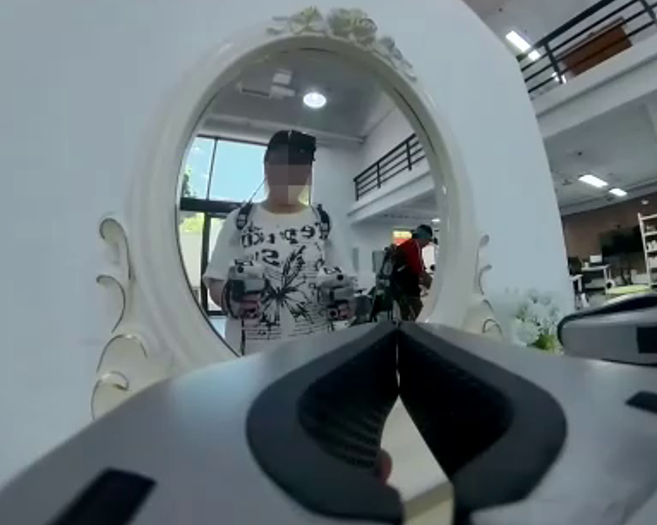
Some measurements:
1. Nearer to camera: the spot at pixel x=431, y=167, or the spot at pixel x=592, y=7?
The spot at pixel x=431, y=167.
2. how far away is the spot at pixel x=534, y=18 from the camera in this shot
Around 218.2 centimeters.
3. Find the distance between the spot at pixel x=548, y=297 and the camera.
Around 43.4 centimeters.
